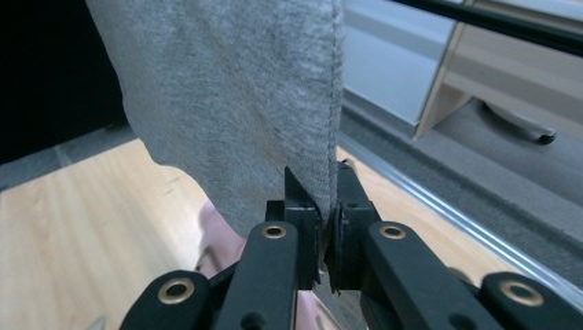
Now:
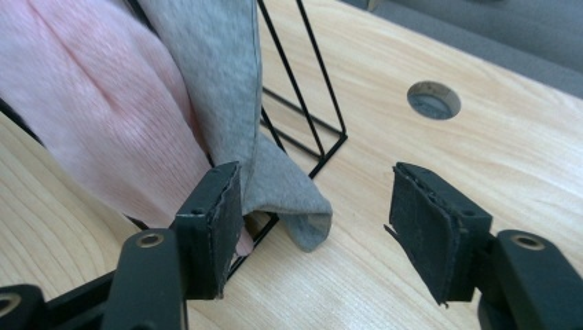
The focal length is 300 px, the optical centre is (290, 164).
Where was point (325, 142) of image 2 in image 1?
hidden
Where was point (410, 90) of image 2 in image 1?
hidden
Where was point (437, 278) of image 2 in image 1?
on the gripper
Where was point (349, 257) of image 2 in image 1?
out of view
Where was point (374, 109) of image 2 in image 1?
hidden
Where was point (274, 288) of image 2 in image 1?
out of view
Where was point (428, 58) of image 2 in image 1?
[454, 247]
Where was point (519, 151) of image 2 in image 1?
out of view
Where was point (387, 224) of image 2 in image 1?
out of view
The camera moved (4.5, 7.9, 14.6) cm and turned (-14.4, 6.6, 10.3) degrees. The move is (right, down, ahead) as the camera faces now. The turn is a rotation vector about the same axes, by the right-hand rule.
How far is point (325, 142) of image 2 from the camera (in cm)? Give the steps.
In image 1: hidden, so can't triangulate
Depth ~ 25.6 cm
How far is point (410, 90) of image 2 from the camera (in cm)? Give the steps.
In image 1: hidden, so can't triangulate
Depth ~ 29.2 cm
